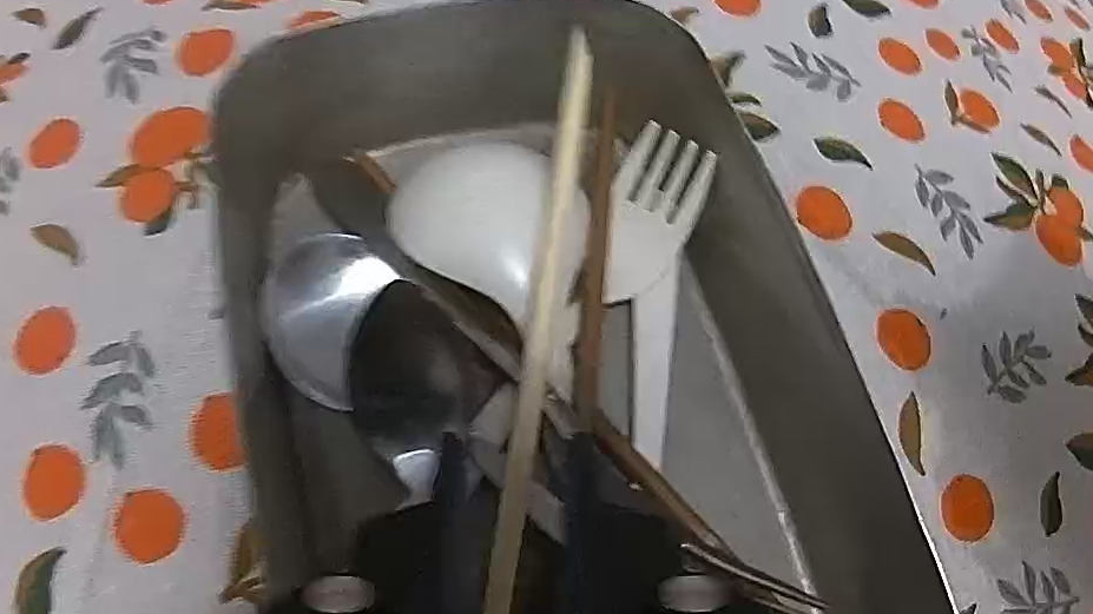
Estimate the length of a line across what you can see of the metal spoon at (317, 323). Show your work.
Real size ≈ 4.0 cm
Endpoints: (292, 384), (354, 237)
Apparent size = √((354 − 292)² + (384 − 237)²) = 160 px
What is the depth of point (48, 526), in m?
0.15
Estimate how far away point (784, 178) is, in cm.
22.8
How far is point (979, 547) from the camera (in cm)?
17.3
